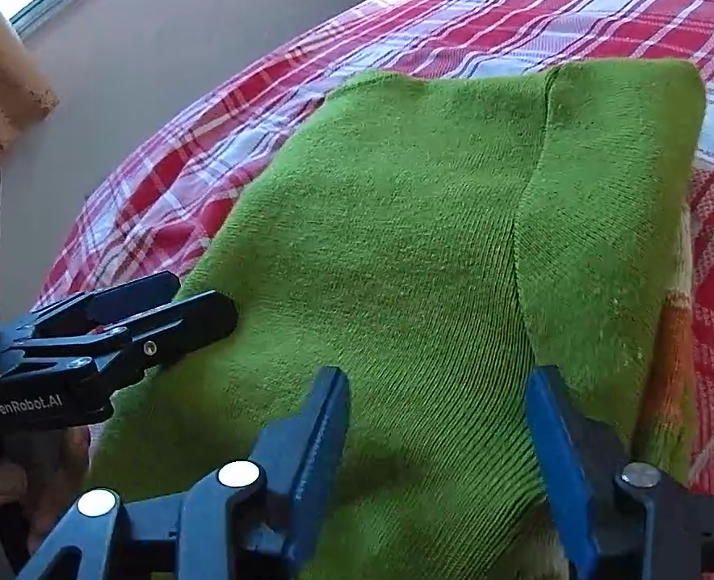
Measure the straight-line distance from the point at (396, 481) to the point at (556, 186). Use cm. about 9.7 cm
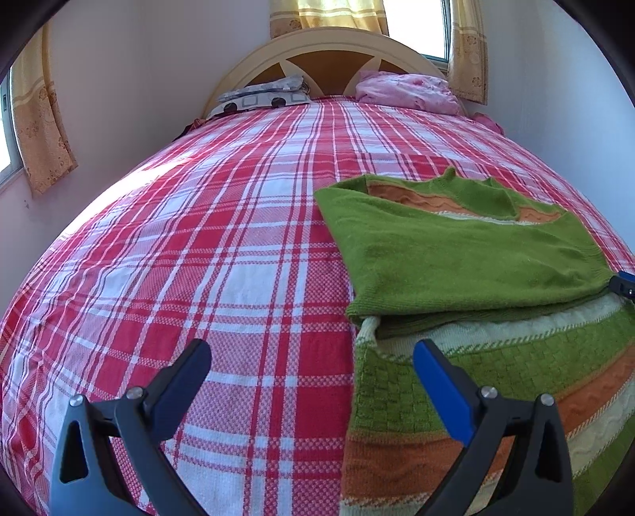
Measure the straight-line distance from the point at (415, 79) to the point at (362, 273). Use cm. about 140.7 cm
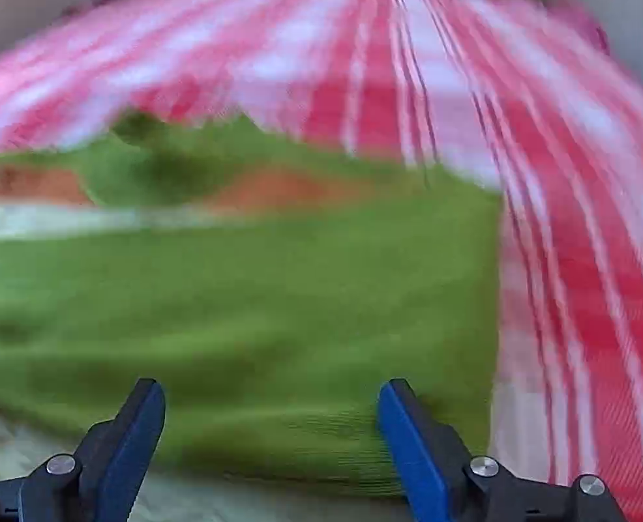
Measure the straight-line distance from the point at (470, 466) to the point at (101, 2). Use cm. about 156.7 cm
